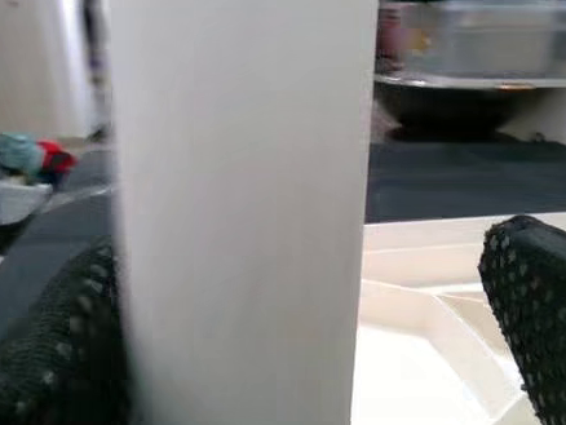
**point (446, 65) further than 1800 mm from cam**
no

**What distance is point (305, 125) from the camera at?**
65 mm

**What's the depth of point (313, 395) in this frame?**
73 mm

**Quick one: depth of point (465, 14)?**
903 mm

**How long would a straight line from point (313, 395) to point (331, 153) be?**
34 mm

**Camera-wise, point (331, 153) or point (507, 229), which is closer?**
point (331, 153)

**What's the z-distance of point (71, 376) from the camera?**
63 mm

